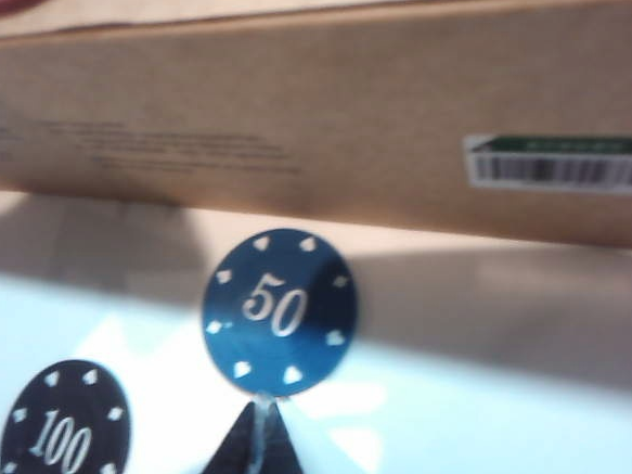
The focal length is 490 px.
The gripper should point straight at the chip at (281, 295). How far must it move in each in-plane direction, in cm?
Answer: 0.2 centimetres to the right, 0.6 centimetres up
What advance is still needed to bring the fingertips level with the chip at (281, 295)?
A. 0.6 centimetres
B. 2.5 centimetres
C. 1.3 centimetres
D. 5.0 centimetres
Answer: B. 2.5 centimetres
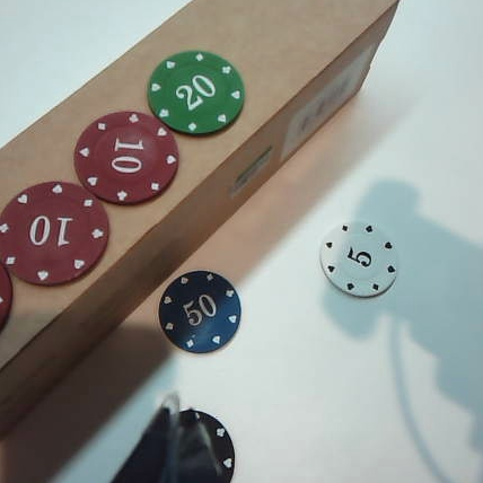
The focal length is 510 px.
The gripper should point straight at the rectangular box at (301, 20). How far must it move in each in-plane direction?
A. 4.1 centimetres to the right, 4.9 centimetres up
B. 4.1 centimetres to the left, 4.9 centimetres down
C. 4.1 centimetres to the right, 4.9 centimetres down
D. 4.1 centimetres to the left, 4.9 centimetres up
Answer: A. 4.1 centimetres to the right, 4.9 centimetres up
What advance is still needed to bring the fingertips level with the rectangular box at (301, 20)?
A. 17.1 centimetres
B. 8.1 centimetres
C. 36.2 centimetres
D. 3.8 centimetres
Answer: A. 17.1 centimetres
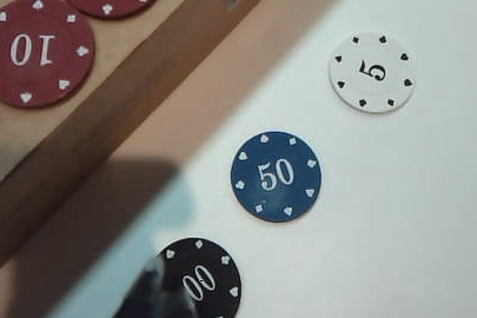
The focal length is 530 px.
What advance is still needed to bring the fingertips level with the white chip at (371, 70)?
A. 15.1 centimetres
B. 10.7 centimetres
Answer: A. 15.1 centimetres
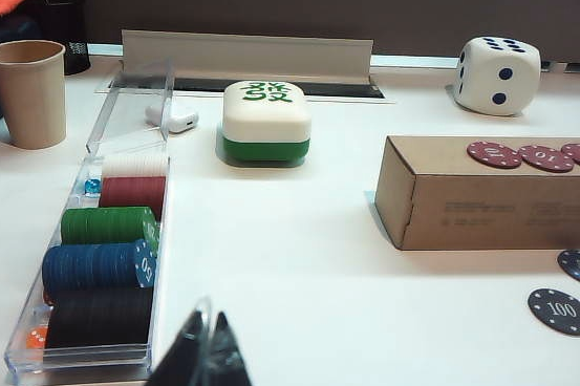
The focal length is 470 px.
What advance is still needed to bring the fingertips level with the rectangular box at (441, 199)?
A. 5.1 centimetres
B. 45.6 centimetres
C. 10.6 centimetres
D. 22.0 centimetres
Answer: D. 22.0 centimetres
